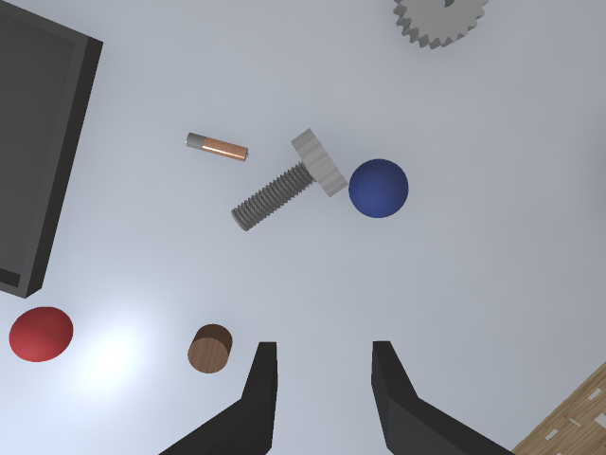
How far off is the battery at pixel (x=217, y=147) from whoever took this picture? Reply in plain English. Approximately 29.1 cm.
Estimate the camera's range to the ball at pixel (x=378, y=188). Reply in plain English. 26.7 cm.
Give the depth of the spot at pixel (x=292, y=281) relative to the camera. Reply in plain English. 32.9 cm or so.
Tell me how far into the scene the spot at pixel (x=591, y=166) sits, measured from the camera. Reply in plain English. Depth: 30.7 cm.
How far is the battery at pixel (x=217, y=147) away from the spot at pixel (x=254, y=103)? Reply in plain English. The distance is about 4.2 cm.
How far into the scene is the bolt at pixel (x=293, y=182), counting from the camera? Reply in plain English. 27.5 cm or so.
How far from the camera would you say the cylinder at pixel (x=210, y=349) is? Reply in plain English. The camera is 32.0 cm from the cylinder at pixel (x=210, y=349).
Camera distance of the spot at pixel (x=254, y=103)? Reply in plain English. About 29.3 cm.
